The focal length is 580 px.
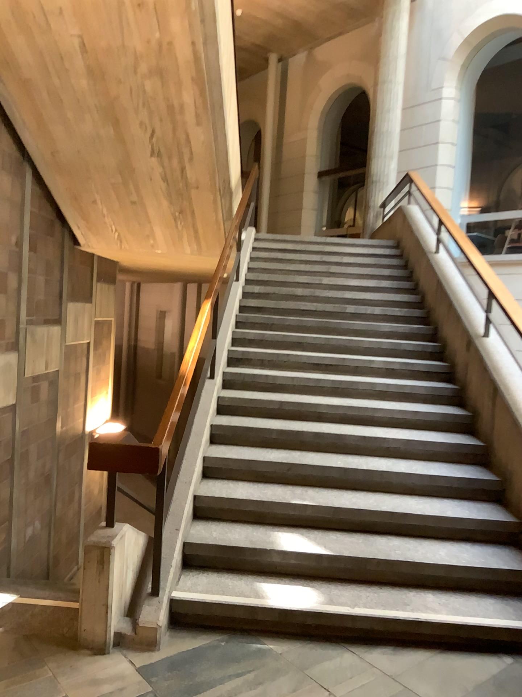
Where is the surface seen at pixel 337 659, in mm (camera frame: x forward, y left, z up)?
(2691, -357, -1471)

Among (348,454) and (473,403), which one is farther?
(473,403)

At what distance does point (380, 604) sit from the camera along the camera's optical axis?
9.55ft

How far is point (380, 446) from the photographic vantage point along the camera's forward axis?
13.3 ft

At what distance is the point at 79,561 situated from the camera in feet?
8.68

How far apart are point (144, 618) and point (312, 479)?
4.54 feet

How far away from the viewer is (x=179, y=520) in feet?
10.6

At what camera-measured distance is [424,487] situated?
3746 millimetres

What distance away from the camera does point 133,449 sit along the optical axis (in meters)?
2.55

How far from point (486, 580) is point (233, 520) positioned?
4.71 feet

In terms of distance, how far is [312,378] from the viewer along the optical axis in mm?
4754

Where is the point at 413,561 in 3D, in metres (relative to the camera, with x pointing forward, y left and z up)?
(3.19, -0.84, -1.21)

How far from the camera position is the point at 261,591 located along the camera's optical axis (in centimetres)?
298

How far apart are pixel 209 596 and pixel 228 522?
0.58 metres

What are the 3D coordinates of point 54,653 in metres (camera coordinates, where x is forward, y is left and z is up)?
(2.58, 0.91, -1.39)

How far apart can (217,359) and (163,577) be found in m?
1.65

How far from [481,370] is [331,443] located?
124cm

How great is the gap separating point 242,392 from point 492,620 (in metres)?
2.35

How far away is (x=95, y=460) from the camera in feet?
8.57
